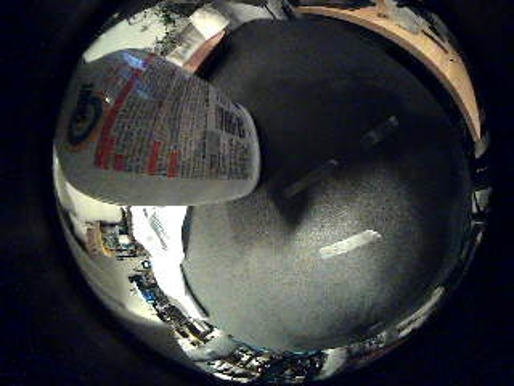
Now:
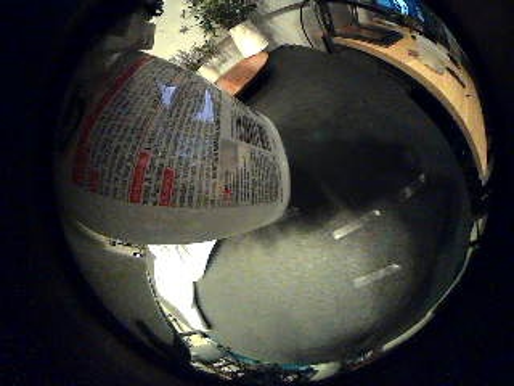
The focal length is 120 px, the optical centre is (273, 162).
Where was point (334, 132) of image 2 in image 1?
[289, 87]
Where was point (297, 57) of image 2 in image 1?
[259, 29]
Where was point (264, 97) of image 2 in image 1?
[225, 70]
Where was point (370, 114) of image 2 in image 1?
[328, 65]
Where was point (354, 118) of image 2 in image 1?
[310, 70]
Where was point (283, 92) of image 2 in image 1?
[242, 62]
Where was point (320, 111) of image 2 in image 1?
[275, 71]
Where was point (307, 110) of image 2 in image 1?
[263, 72]
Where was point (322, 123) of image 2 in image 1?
[276, 81]
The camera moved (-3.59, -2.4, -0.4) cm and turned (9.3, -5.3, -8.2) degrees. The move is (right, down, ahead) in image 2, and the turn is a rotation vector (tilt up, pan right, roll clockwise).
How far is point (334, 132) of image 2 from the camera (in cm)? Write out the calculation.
Same point in image 1: (289, 87)
Lens distortion: too large to triangulate
Depth ≈ 14.1 cm
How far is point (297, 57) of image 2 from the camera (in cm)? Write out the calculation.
Same point in image 1: (259, 29)
Lens distortion: too large to triangulate
Depth ≈ 26.6 cm
